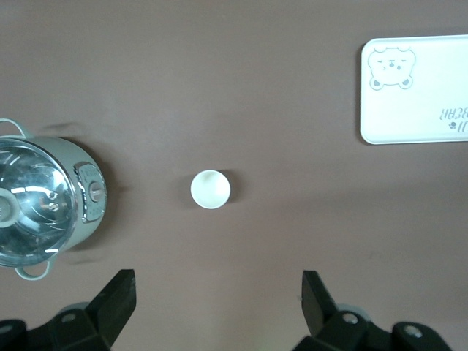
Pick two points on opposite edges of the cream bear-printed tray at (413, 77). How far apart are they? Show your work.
True size ≈ 22.1 cm
Opposite edges: (414, 37), (414, 142)
Size in the image = 142 - 37 = 105 px
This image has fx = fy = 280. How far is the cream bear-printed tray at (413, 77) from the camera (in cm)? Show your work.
Distance = focal length · true size / size in the image = 280 · 22.1 / 105 = 58.9 cm
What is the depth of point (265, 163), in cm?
63.5
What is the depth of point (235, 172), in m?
0.638
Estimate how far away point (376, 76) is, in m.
0.608
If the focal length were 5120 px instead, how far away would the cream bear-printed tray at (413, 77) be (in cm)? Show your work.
Distance = focal length · true size / size in the image = 5120 · 22.1 / 105 = 1077.6 cm
